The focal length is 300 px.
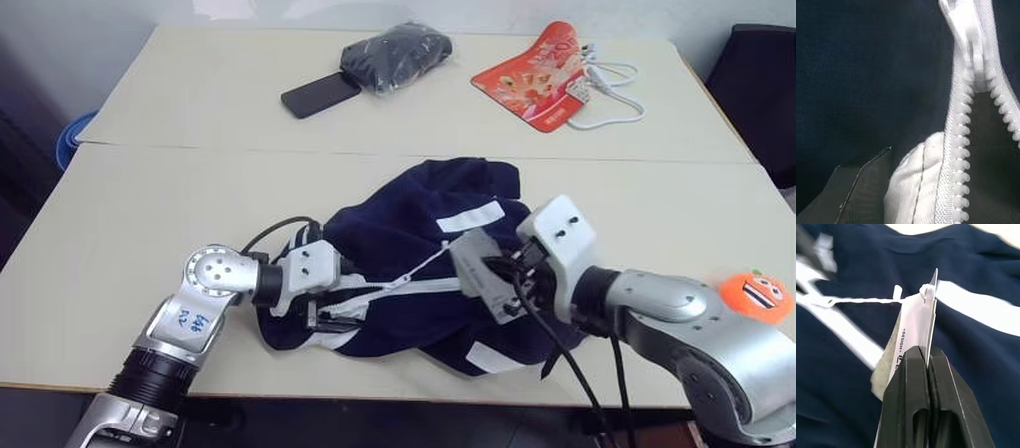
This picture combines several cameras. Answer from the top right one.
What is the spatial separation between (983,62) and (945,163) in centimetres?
3.5

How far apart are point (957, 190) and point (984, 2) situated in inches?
2.63

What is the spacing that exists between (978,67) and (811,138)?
0.187ft

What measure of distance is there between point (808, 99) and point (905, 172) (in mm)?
39

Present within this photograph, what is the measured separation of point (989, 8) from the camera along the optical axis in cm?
10.3

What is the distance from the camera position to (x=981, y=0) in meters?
0.105

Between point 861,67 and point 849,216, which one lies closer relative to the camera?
point 849,216

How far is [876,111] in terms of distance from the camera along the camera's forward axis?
10.4 cm

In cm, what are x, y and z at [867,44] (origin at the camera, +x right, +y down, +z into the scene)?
(-1.4, -2.4, 11.0)

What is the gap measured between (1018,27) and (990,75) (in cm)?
2.7

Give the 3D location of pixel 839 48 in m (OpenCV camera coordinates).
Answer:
(-0.023, -0.022, 0.107)

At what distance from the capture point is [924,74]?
0.351ft

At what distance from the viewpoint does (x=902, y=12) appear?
4.55 inches

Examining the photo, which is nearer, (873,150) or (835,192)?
(835,192)

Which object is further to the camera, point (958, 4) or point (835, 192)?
point (958, 4)

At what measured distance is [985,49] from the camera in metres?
0.097

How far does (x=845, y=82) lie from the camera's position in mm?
104

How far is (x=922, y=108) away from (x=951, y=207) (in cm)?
3.7

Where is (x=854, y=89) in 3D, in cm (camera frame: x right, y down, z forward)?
(-1.7, -0.7, 10.4)

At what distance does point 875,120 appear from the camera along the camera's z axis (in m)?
0.103

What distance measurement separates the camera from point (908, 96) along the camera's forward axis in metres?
0.105
